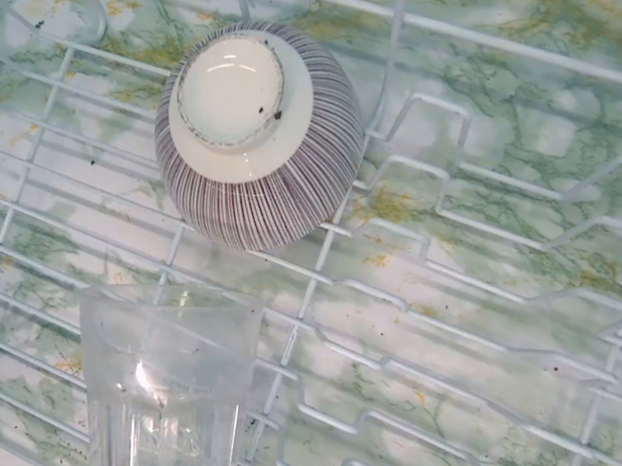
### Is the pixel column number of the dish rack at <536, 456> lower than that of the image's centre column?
No.

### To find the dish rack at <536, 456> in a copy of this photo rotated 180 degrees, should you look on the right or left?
Left.

